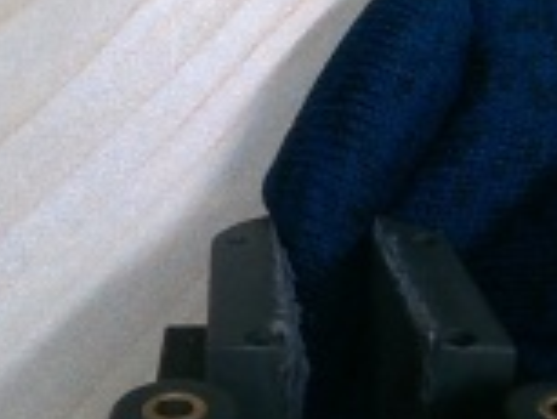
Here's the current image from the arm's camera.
Of the spot at [416, 67] and the spot at [256, 417], the one with the larger depth is the spot at [416, 67].
Of the spot at [482, 373] and the spot at [522, 60], the more remote from the camera is the spot at [522, 60].
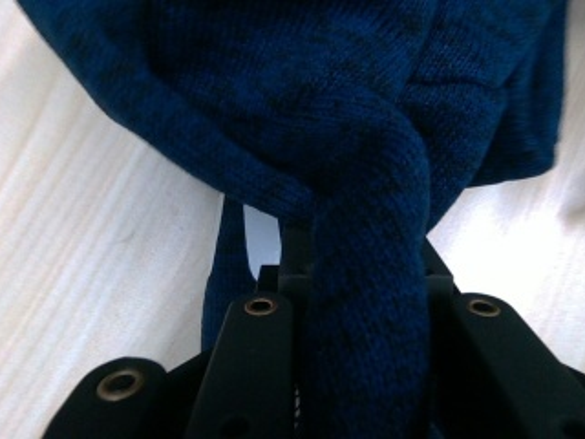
Of the spot at [357, 150] and the spot at [24, 357], the one with the larger depth is the spot at [24, 357].
Of the spot at [150, 353] and the spot at [300, 244], the more remote from the camera is the spot at [150, 353].
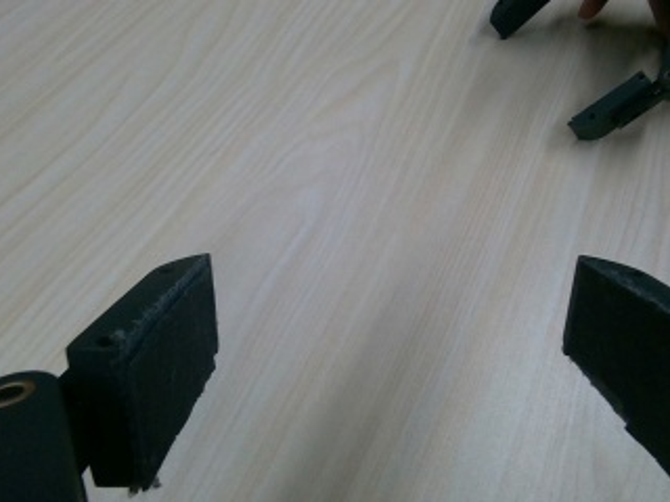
Of the spot at [70, 316] and the spot at [158, 149], the one with the larger depth is the spot at [158, 149].
